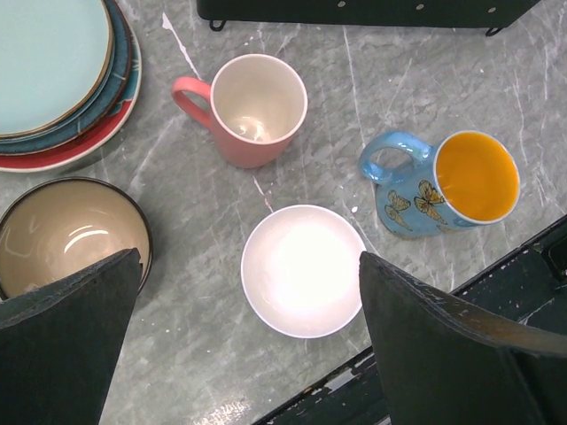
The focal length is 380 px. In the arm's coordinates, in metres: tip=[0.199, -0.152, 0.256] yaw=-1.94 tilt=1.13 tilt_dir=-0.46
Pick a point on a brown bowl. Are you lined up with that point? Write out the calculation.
Brown bowl: at (74, 220)
Where the gripper would land if it went straight down: (210, 288)
Gap right in the picture ≈ -0.125 m
Gap up in the picture ≈ 0.056 m
Picture right, in the arm's axes = (cos(yaw), sin(yaw)) = (cos(-1.94), sin(-1.94)) = (-0.361, -0.933)
Picture up, in the arm's axes = (-sin(yaw), cos(yaw)) = (0.933, -0.361)
Move = gap right × picture right + gap up × picture up = -0.125 × (-0.361, -0.933) + 0.056 × (0.933, -0.361) = (0.097, 0.096) m
New position = tip + move = (0.199, -0.152) + (0.097, 0.096) = (0.296, -0.056) m
Length of the move = √(0.097² + 0.096²) = 0.136 m
Lined up (within 0.02 m)? 0.136 ≥ 0.02, so no
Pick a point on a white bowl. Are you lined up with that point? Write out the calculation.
White bowl: at (304, 248)
Where the gripper would land if it went straight down: (210, 288)
Gap right in the picture ≈ 0.087 m
Gap up in the picture ≈ 0.038 m
Picture right, in the arm's axes = (cos(yaw), sin(yaw)) = (cos(-1.94), sin(-1.94)) = (-0.361, -0.933)
Picture up, in the arm's axes = (-sin(yaw), cos(yaw)) = (0.933, -0.361)
Move = gap right × picture right + gap up × picture up = 0.087 × (-0.361, -0.933) + 0.038 × (0.933, -0.361) = (0.004, -0.095) m
New position = tip + move = (0.199, -0.152) + (0.004, -0.095) = (0.203, -0.247) m
Length of the move = √(0.004² + (-0.095)²) = 0.095 m
Lined up (within 0.02 m)? 0.095 ≥ 0.02, so no
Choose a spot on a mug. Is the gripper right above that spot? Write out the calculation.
Mug: at (254, 96)
Where the gripper would land if it went straight down: (210, 288)
Gap right in the picture ≈ 0.033 m
Gap up in the picture ≈ 0.182 m
Picture right, in the arm's axes = (cos(yaw), sin(yaw)) = (cos(-1.94), sin(-1.94)) = (-0.361, -0.933)
Picture up, in the arm's axes = (-sin(yaw), cos(yaw)) = (0.933, -0.361)
Move = gap right × picture right + gap up × picture up = 0.033 × (-0.361, -0.933) + 0.182 × (0.933, -0.361) = (0.158, -0.096) m
New position = tip + move = (0.199, -0.152) + (0.158, -0.096) = (0.357, -0.248) m
Length of the move = √(0.158² + (-0.096)²) = 0.185 m
Lined up (within 0.02 m)? 0.185 ≥ 0.02, so no
